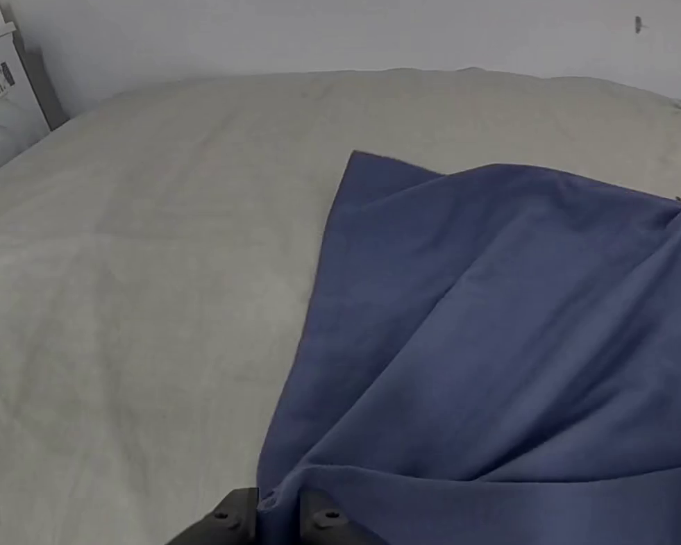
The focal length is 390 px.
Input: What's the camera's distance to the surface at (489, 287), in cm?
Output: About 23.9 cm
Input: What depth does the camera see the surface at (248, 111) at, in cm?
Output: About 59.9 cm
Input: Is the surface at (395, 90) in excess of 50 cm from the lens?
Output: Yes
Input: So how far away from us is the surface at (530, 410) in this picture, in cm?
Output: About 18.7 cm
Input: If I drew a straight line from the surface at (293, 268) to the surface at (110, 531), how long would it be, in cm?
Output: About 21.3 cm
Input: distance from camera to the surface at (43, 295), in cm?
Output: About 28.7 cm
